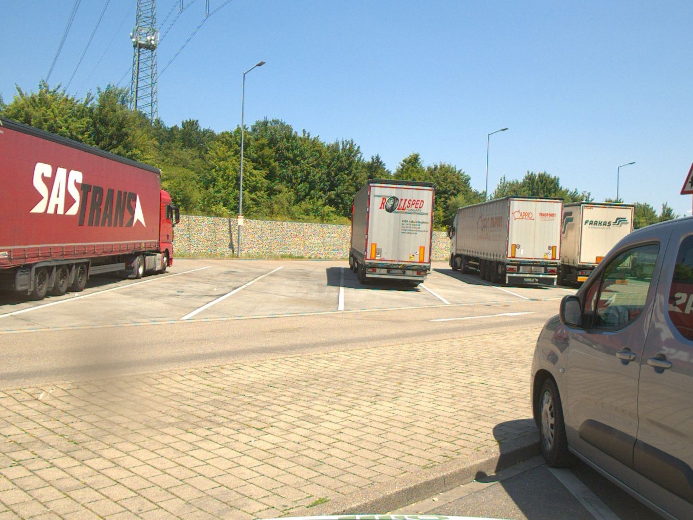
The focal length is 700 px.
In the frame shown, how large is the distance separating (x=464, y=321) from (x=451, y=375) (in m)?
7.90

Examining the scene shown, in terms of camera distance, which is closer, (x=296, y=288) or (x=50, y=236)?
(x=50, y=236)

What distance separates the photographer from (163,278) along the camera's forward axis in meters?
27.2

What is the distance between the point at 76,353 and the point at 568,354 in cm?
772

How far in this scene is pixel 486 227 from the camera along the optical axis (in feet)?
120

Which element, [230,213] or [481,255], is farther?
[230,213]

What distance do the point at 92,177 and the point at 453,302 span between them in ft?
39.0

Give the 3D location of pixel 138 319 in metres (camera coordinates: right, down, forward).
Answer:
(-4.52, 1.22, 15.28)

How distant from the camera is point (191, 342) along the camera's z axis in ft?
37.4

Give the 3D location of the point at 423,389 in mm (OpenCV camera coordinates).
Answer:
(809, 1298, 7340)

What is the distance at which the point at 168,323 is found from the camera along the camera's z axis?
1478cm

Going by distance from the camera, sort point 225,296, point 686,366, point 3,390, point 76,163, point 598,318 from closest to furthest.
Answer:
point 686,366
point 598,318
point 3,390
point 76,163
point 225,296

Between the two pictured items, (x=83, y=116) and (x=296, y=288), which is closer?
(x=296, y=288)

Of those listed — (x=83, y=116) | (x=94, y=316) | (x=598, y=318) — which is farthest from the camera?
(x=83, y=116)

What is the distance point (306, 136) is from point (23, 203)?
43.6m

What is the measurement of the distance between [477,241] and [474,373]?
3126 cm

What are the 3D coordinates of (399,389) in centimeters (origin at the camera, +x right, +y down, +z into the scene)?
(55, 128, 726)

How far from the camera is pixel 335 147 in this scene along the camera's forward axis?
60.1 metres

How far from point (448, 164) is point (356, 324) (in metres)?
62.1

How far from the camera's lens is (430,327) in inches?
568

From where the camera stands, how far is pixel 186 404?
20.6 ft

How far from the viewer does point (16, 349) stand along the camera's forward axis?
34.3ft

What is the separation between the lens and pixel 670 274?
375 centimetres
